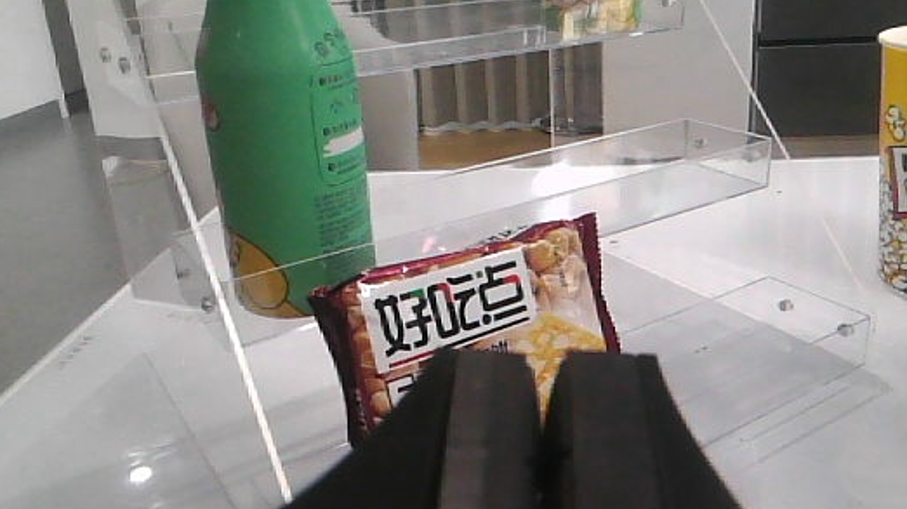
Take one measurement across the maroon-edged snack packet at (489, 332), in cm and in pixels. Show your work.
Real size ≈ 13.0 cm
Edges: (338, 373), (604, 302)
Size in pixels = √((604 - 338)² + (373 - 302)²) = 275 px
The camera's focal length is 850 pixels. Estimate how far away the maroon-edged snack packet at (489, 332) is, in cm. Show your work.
Depth = focal length · real size / size in pixels = 850 · 13.0 / 275 = 40.2 cm
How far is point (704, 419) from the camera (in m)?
0.473
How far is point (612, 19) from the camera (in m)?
0.534
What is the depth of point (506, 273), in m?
0.382
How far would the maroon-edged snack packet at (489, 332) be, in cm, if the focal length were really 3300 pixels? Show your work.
Depth = focal length · real size / size in pixels = 3300 · 13.0 / 275 = 156.0 cm
